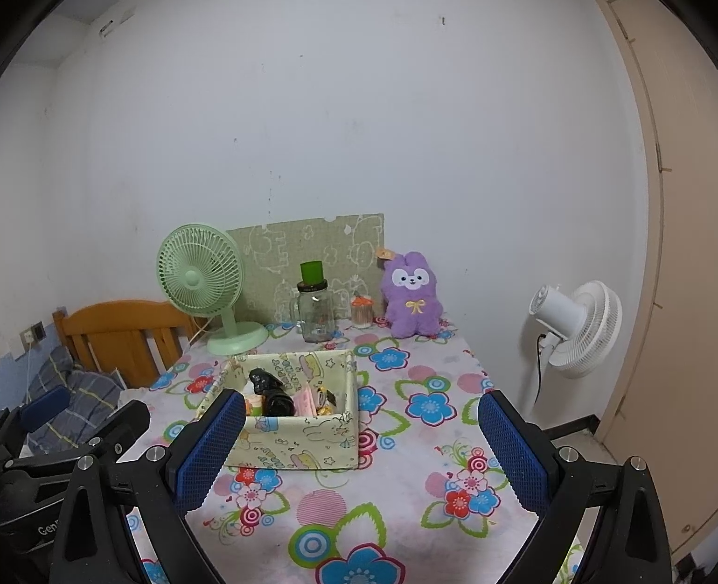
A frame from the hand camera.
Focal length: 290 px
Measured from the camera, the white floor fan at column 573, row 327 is 61.4 cm away.
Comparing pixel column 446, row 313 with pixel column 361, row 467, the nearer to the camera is pixel column 361, row 467.
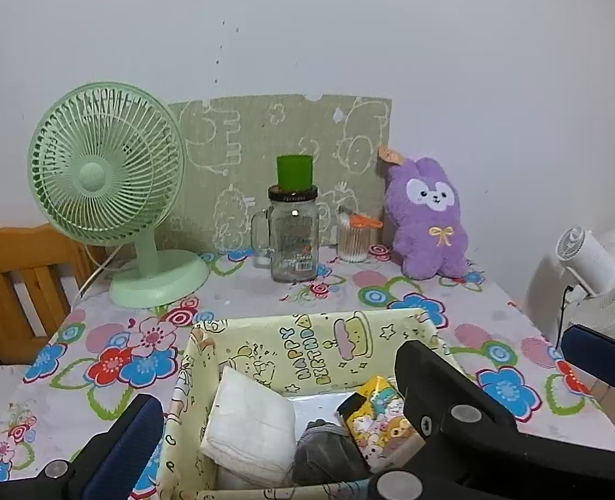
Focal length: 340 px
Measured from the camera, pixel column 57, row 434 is 24.0 cm away.
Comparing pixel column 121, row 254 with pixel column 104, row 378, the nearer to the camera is pixel column 104, row 378.
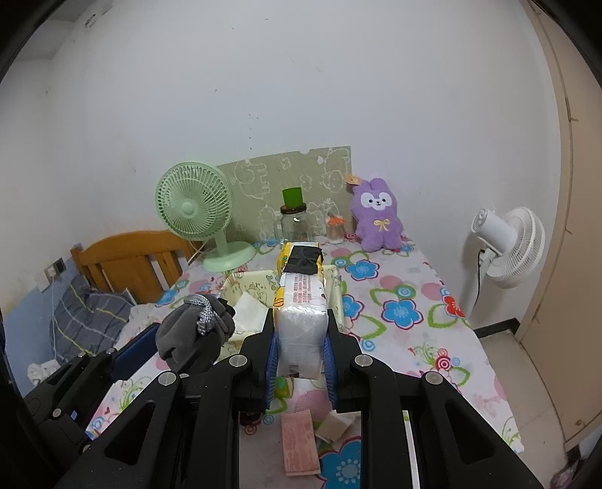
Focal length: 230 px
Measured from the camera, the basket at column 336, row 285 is 34.5 cm away.
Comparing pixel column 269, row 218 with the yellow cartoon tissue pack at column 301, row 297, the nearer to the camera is the yellow cartoon tissue pack at column 301, row 297.
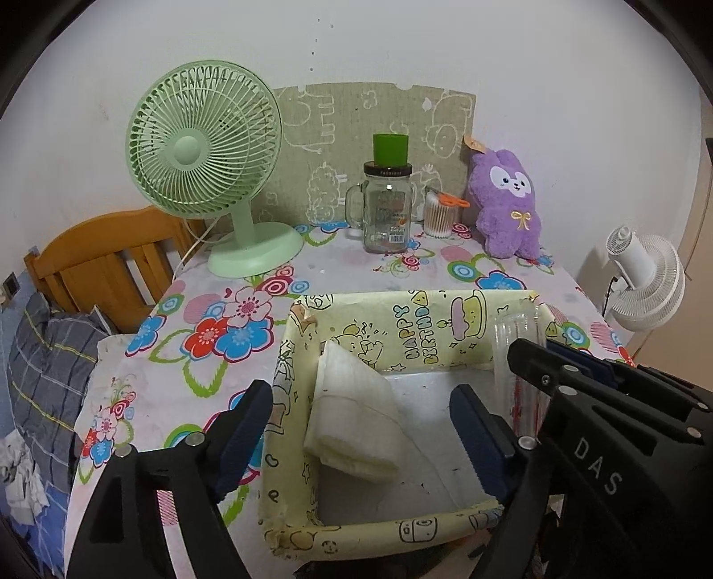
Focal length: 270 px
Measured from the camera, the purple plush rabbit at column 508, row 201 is 39.5 cm away.
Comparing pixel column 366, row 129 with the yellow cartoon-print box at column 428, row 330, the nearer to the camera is the yellow cartoon-print box at column 428, row 330.
